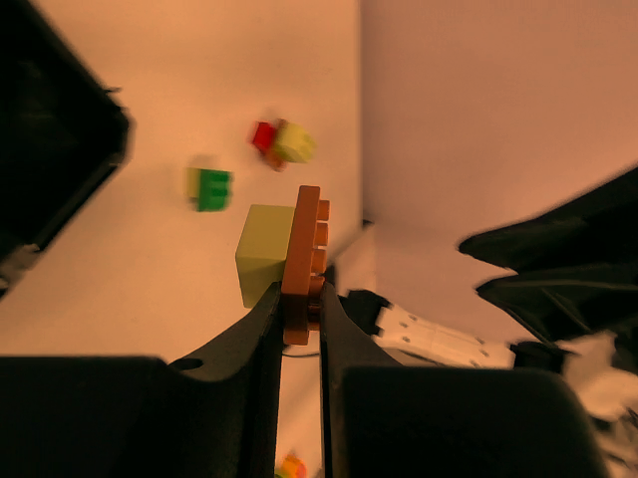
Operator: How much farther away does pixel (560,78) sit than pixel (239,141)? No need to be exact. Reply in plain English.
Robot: The gap is 5 in.
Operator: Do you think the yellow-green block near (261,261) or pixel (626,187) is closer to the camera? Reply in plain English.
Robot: Looks like the yellow-green block near (261,261).
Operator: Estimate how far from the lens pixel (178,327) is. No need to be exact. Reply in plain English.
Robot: It's roughly 18 in from the lens.
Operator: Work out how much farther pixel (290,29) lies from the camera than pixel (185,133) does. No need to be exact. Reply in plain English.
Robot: It's 5 in deeper.
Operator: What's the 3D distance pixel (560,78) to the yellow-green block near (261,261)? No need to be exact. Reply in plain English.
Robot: Estimated: 27 in.
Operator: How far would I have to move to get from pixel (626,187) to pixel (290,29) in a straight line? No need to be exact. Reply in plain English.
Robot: Around 18 in, point to point.
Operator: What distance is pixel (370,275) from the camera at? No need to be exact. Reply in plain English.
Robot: 37 in from the camera.
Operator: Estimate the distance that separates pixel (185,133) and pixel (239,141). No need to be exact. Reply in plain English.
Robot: It comes to 3 in.
